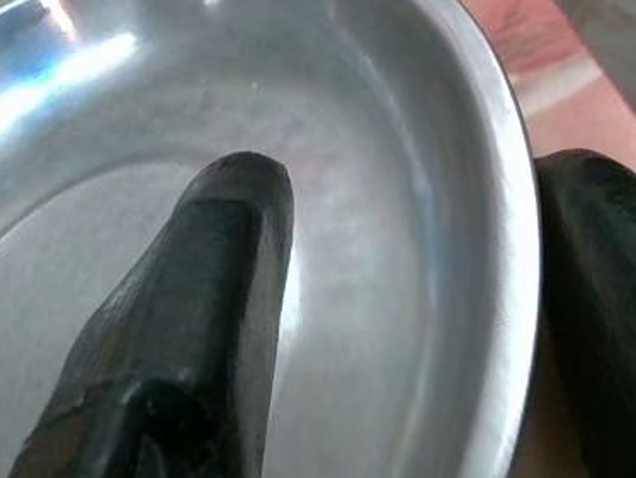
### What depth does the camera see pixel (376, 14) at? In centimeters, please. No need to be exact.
13 cm

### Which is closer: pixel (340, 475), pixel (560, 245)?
pixel (560, 245)

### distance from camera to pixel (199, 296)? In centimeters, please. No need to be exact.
7 cm

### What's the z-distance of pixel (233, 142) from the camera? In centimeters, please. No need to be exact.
15 cm

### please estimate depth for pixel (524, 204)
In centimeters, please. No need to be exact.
8 cm

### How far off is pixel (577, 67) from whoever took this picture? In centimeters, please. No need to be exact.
12 cm

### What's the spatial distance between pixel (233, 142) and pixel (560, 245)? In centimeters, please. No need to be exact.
9 cm

